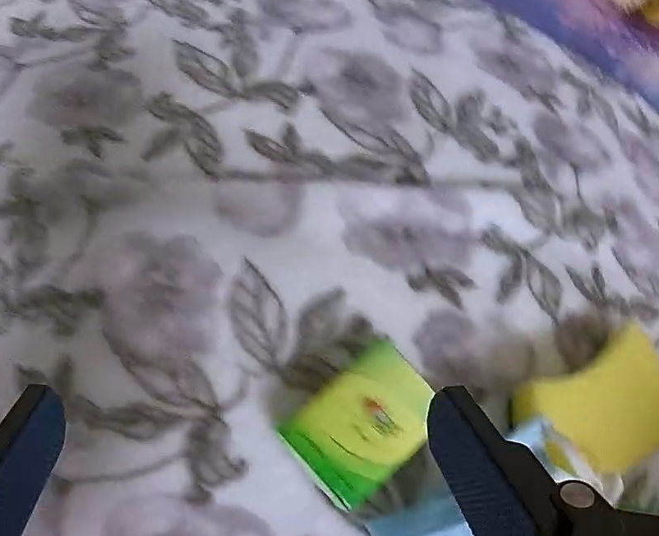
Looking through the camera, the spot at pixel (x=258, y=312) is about 24 centimetres away.
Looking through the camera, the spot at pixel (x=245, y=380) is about 22 centimetres away.
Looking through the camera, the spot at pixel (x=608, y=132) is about 34 centimetres away.
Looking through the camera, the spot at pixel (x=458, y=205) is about 27 centimetres away.
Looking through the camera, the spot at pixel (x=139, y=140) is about 26 centimetres away.
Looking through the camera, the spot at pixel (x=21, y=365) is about 20 centimetres away.
